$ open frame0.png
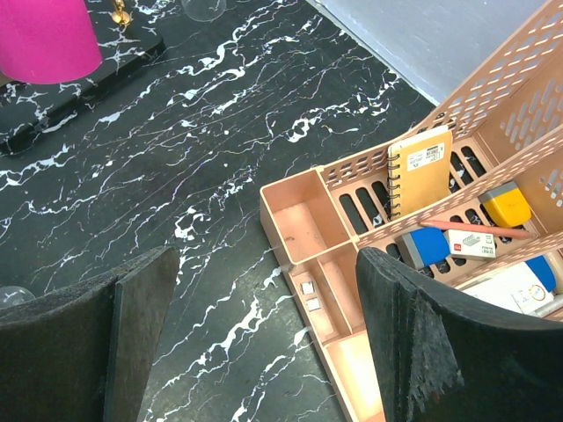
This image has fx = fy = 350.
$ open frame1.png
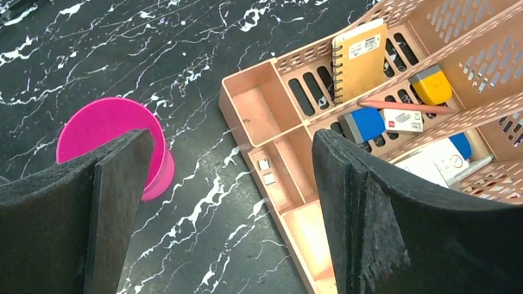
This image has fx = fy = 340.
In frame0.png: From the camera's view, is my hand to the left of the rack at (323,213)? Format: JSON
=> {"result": true}
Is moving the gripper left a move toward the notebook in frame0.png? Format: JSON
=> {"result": false}
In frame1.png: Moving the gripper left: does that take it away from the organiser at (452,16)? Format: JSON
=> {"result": true}
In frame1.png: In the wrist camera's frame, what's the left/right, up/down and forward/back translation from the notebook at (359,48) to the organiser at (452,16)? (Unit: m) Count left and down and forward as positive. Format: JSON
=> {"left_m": -0.128, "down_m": -0.045, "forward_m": 0.015}
